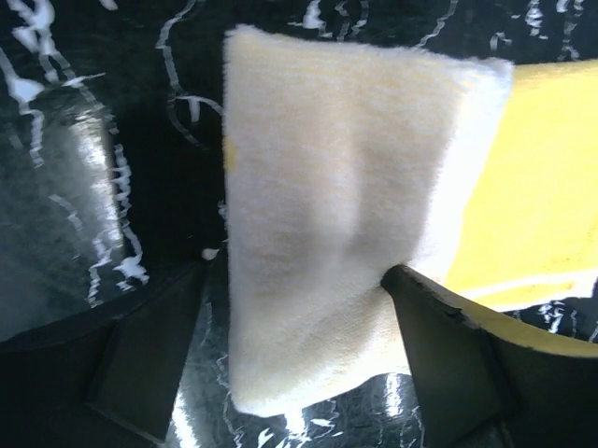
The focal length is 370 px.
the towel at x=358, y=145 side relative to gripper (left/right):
Right.
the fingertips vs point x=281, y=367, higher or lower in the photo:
Higher.
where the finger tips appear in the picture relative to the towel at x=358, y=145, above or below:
Below.
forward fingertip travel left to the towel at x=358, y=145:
28 mm.
